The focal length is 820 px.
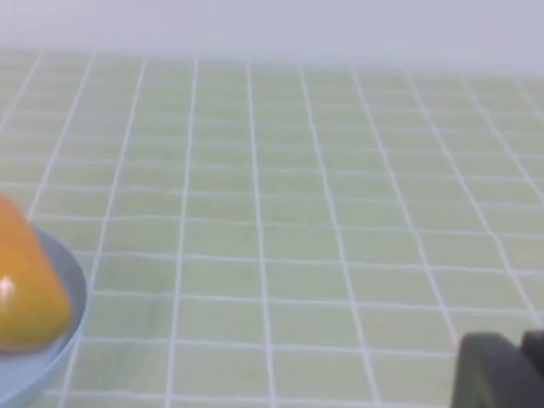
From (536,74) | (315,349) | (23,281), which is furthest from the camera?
(536,74)

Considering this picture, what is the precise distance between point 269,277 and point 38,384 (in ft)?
0.464

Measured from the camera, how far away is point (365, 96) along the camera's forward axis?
648mm

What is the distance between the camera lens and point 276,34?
0.713 m

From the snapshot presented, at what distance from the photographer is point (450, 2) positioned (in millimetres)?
706

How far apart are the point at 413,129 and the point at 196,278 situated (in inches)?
9.45

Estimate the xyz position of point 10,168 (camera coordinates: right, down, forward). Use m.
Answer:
(-0.167, -0.023, 0.515)

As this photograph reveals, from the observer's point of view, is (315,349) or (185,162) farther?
(185,162)

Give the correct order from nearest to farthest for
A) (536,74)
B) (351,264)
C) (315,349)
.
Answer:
(315,349) → (351,264) → (536,74)

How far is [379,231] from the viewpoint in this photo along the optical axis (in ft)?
1.605

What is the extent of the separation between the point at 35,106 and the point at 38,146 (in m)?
0.061

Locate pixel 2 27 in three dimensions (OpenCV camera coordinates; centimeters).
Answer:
(-23.1, -15.1, 69.8)

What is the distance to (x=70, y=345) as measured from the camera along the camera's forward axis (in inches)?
14.35

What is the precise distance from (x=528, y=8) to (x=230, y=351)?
18.00 inches

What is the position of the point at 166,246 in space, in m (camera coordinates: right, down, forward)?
(-0.059, 0.024, 0.458)

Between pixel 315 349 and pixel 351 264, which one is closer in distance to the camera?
pixel 315 349

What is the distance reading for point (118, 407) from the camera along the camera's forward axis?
0.352 m

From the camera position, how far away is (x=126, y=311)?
40.8 centimetres

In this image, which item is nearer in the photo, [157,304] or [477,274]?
[157,304]

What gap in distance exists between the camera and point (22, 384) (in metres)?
0.351

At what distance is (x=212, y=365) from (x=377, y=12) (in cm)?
42.0

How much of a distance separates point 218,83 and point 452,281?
27.9 cm

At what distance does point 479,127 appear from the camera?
0.615 meters
